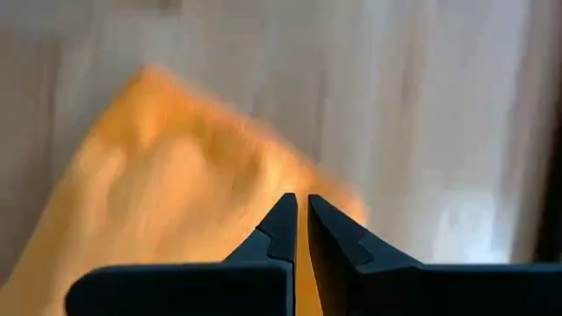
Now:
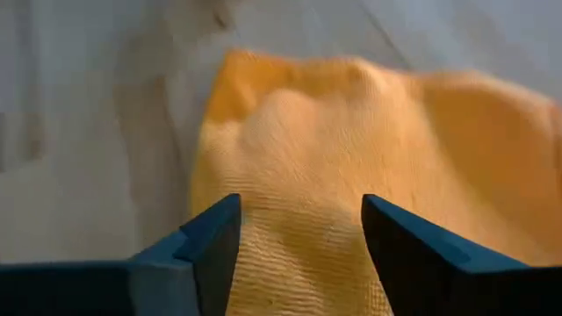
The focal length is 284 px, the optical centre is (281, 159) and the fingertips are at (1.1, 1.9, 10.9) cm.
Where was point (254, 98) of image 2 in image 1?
[151, 135]
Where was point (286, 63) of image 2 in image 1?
[202, 112]
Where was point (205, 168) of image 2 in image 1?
[67, 199]
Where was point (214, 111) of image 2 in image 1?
[105, 128]
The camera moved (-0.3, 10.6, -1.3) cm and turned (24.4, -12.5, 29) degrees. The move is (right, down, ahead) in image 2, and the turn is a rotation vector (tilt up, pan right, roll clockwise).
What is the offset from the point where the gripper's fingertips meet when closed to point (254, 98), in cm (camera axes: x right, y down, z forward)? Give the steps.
Same point in image 1: (151, 135)
Lens distortion: small
Without the rotation = (151, 135) rotated by (-24.4, 12.5, -29) degrees = (245, 307)
Shift in y = 307 - 98 = 209 px
Pixels from centre = 307 - 159 = 148 px
Depth = (focal length × move down - pixels from centre × move ahead) / shift = (284 × 10.6 - 148 × (-1.3)) / 209 = (3010.4 - (-192.4)) / 209 = 3202.8 / 209 = 15.3 cm
Right of the camera = (x - centre x) × depth / focal length = (254 - 281) × 15.3 / 284 = -1.5 cm
Down from the camera = (y - centre y) × depth / focal length = (98 - 159) × 15.3 / 284 = -3.3 cm
Offset = (right, down, depth) - fingertips = (-1.5, -3.3, 15.3) - (1.1, 1.9, 10.9) = (-2.6, -5.2, 4.4) cm
Would closing now pinch that exact spot? no
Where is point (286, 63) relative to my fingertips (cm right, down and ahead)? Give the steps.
Same point in image 1: (202, 112)
Lens distortion: small
Without the rotation = (202, 112) rotated by (-24.4, 12.5, -29) degrees = (280, 259)
Shift in y = 259 - 63 = 196 px
Pixels from centre = 259 - 159 = 100 px
Depth = (focal length × move down - pixels from centre × move ahead) / shift = (284 × 10.6 - 100 × (-1.3)) / 196 = (3010.4 - (-130)) / 196 = 3140.4 / 196 = 16.0 cm
Right of the camera = (x - centre x) × depth / focal length = (286 - 281) × 16.0 / 284 = 0.3 cm
Down from the camera = (y - centre y) × depth / focal length = (63 - 159) × 16.0 / 284 = -5.4 cm
Offset = (right, down, depth) - fingertips = (0.3, -5.4, 16.0) - (1.1, 1.9, 10.9) = (-0.8, -7.3, 5.1) cm
Would closing now pinch that exact spot? no
